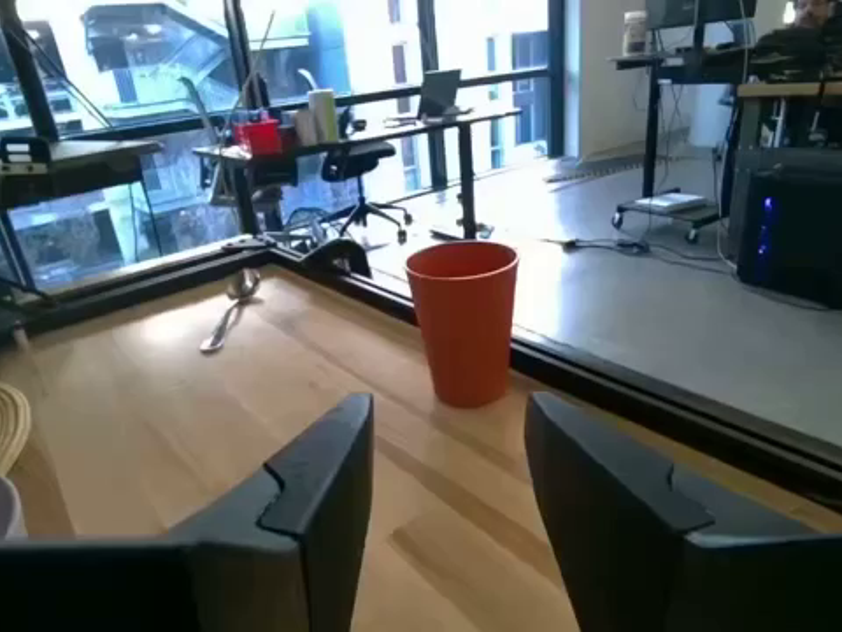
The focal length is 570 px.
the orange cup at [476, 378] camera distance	40.1 centimetres
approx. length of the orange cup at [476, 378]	11.9 centimetres
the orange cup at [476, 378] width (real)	6.2 centimetres
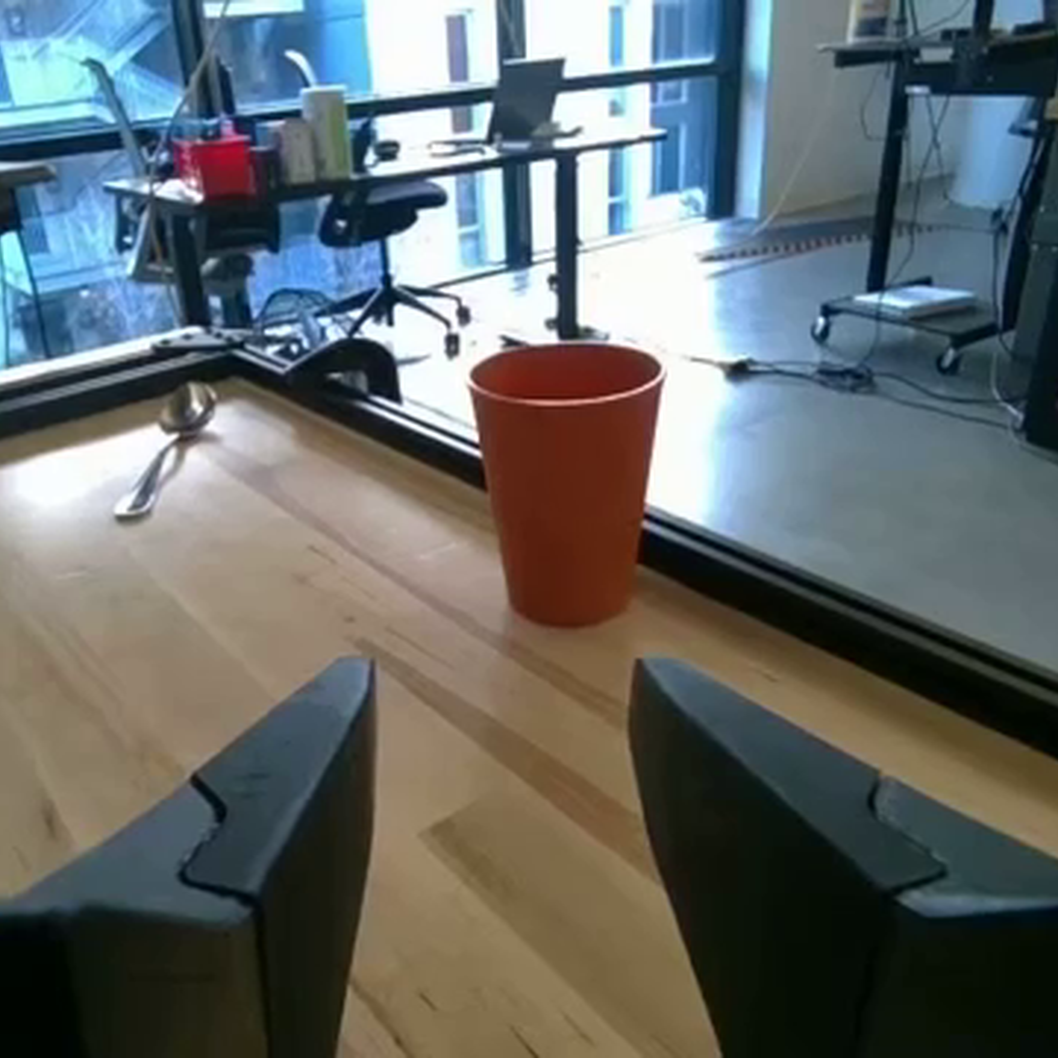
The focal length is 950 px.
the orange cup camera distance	38.0 centimetres
